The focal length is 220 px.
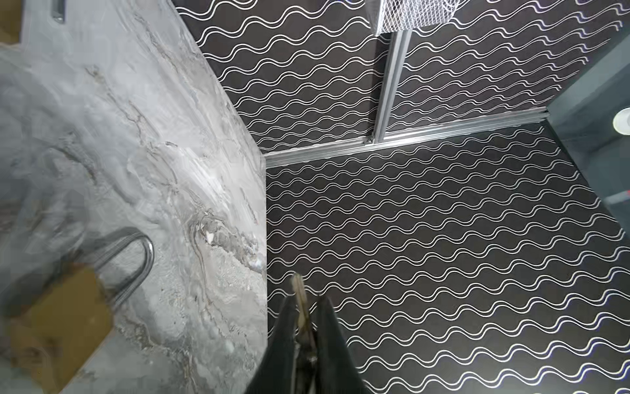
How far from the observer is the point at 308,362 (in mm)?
76

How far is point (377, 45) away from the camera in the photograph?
49.7 cm

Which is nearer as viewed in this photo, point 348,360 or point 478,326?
point 348,360

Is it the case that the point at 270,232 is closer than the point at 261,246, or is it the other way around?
the point at 261,246

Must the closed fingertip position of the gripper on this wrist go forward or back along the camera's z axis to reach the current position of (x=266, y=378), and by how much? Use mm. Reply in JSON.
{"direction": "back", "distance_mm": 37}

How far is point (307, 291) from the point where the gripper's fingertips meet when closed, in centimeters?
57.8

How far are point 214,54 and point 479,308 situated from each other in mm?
820

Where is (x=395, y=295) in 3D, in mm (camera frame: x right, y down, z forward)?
(227, 276, 582)

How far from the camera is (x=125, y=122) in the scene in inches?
9.07

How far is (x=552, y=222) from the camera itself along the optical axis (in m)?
0.59

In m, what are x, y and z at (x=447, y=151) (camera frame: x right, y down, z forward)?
(0.461, -0.103, 0.735)

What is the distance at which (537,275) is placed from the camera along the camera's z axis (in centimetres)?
54.3

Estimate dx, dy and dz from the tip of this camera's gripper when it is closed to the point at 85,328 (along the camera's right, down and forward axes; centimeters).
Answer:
(-16.3, 4.8, 6.8)

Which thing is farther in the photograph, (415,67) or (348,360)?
(415,67)

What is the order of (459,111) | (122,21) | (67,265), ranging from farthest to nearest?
(459,111) > (122,21) > (67,265)

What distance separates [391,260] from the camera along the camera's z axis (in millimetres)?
620

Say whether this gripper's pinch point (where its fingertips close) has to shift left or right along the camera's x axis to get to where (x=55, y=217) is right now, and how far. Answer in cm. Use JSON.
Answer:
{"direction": "left", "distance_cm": 18.6}

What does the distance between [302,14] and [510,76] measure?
23.35 inches

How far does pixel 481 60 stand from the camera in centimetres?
55.1

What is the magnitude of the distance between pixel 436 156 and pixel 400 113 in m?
0.19

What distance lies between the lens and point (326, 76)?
0.55 meters

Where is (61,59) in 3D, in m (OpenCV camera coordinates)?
(-0.202, -0.094, 0.179)

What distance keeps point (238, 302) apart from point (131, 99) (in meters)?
0.36

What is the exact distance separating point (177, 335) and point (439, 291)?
586 mm

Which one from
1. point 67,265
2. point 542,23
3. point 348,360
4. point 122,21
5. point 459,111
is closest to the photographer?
point 348,360

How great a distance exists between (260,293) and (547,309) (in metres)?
0.67

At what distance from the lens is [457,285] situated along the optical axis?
56.5cm
